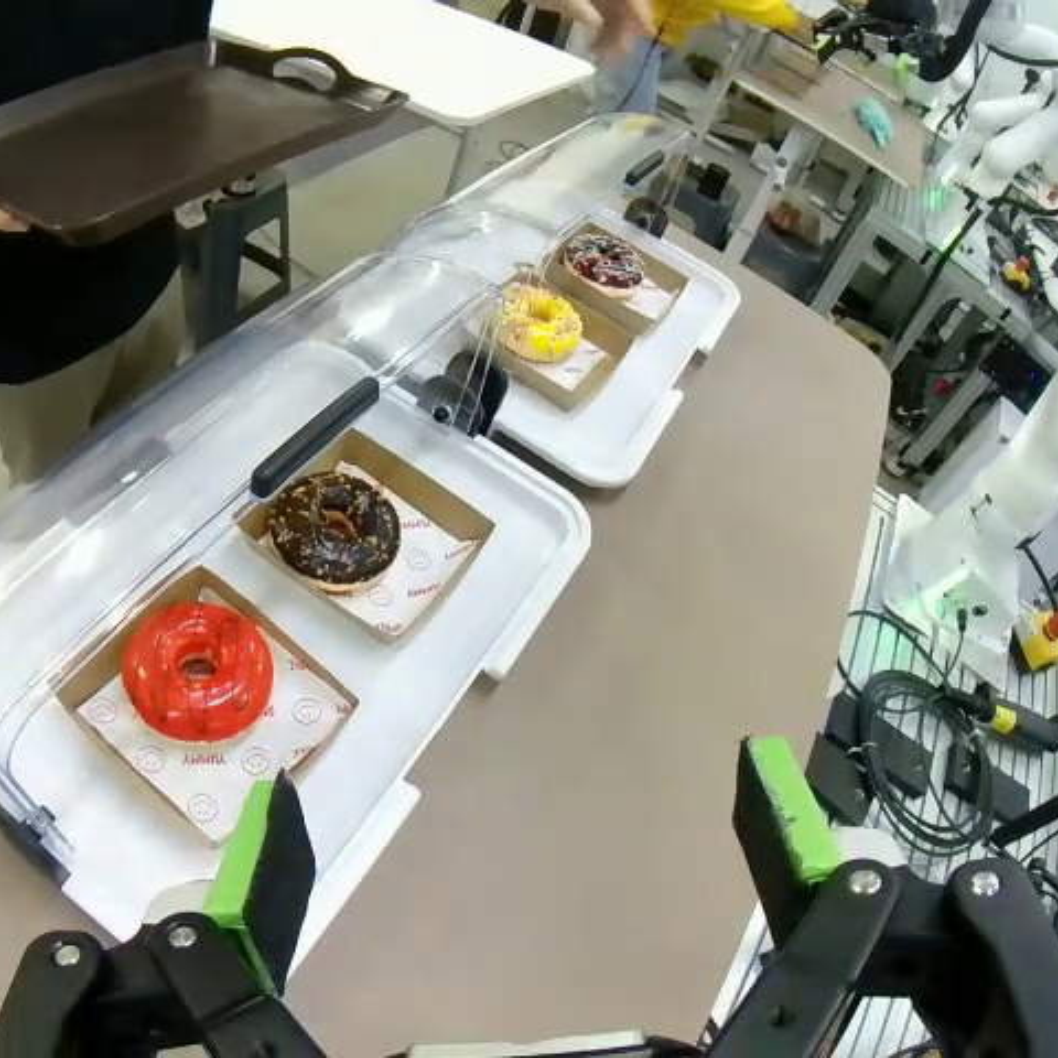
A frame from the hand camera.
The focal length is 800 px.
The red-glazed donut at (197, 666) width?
around 9.6 cm
